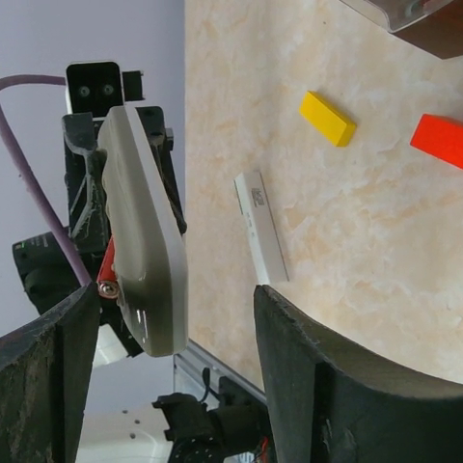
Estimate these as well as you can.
Input: Teleop here — fingers closer to the little red block near [455, 142] or the yellow block near [330, 121]?
[A] the yellow block [B] the little red block
Output: B
